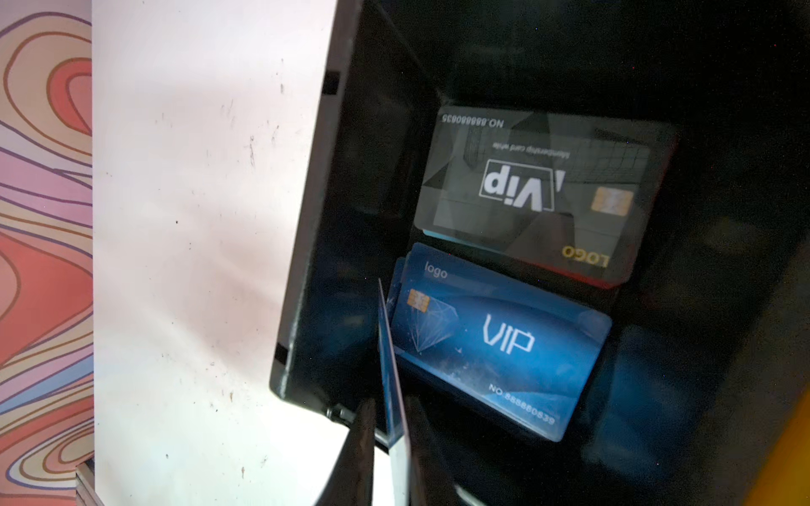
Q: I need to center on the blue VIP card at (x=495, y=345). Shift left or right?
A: right
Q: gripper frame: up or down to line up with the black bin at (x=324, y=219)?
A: up
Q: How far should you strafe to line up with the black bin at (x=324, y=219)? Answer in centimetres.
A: left: 2.1 cm
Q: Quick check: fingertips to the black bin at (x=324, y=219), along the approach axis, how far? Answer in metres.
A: 0.029 m
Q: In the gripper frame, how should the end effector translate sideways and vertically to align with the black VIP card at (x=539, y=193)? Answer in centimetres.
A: right: 6.2 cm, up: 5.6 cm
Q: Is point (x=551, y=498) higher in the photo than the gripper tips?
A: no
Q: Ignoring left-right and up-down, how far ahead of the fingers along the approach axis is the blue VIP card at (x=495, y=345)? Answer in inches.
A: 1.3 in
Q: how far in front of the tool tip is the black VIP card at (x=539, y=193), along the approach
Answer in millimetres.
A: 50 mm
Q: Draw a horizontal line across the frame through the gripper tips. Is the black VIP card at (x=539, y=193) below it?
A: no
